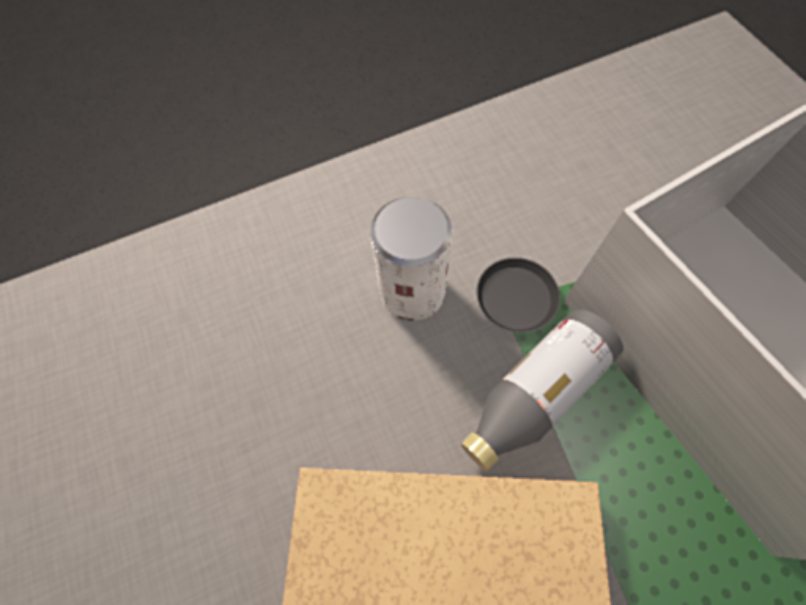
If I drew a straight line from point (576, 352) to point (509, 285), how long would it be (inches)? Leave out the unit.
4.4
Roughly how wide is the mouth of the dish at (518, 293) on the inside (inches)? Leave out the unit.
3.1
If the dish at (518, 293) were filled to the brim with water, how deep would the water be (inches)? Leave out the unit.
0.4
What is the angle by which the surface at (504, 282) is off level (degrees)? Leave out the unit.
0
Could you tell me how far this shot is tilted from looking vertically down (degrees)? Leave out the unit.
24
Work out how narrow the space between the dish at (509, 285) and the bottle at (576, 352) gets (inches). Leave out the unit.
0.5
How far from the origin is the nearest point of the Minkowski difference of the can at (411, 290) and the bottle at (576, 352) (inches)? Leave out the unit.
3.7
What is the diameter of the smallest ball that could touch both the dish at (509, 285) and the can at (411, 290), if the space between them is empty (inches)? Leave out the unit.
1.2
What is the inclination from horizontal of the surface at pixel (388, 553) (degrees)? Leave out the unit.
0
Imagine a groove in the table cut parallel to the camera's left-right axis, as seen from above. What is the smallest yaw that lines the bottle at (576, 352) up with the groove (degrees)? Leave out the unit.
43
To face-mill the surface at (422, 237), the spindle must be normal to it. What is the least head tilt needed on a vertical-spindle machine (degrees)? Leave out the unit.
0
